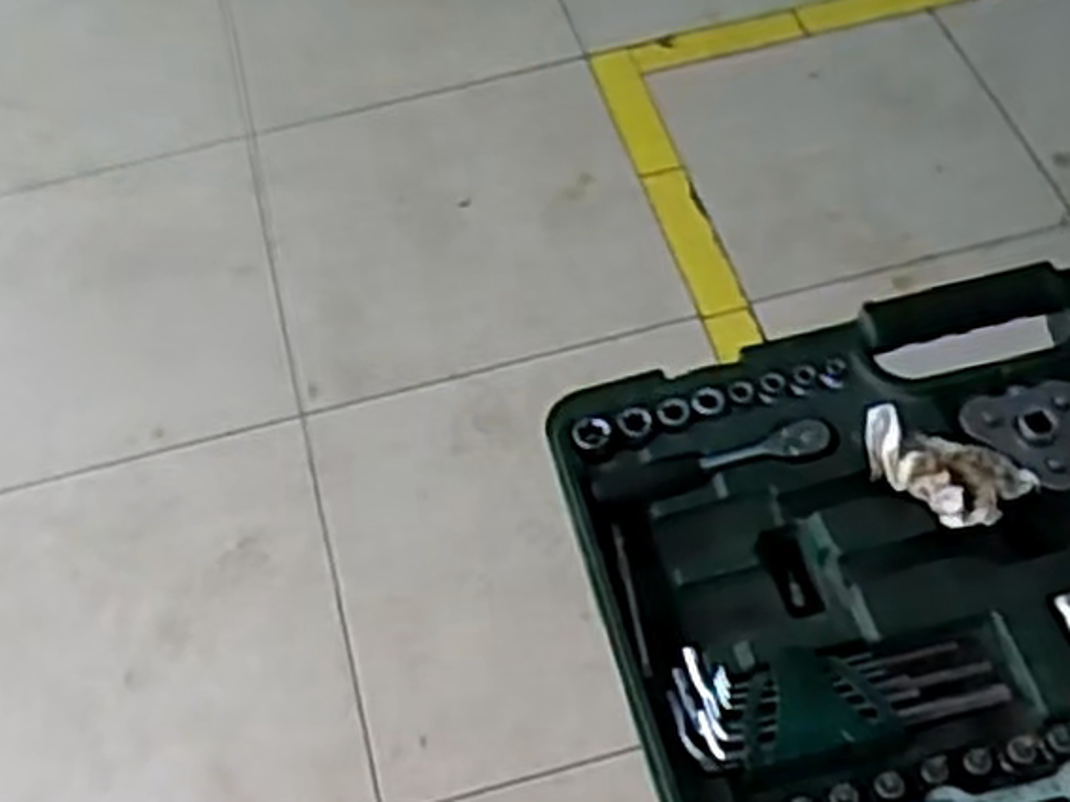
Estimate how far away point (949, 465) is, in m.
0.707
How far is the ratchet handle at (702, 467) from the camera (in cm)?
76.6
